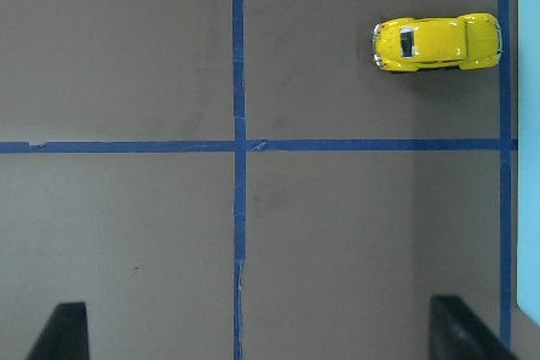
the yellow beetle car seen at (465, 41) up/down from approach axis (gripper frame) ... Up: 8.5 centimeters
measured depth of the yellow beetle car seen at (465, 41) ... 47.3 centimeters
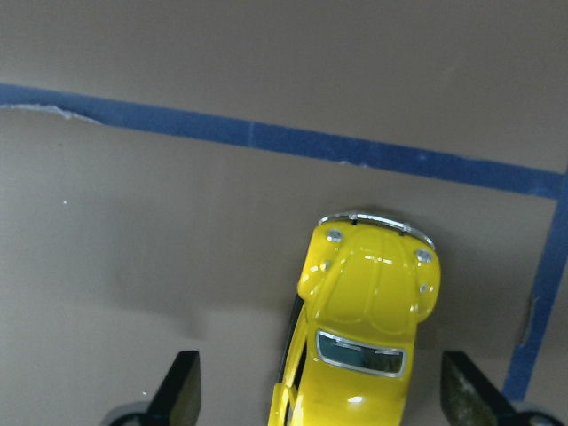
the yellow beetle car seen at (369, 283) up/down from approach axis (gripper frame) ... Up: 3.9 centimeters
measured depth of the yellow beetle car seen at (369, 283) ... 13.0 centimeters
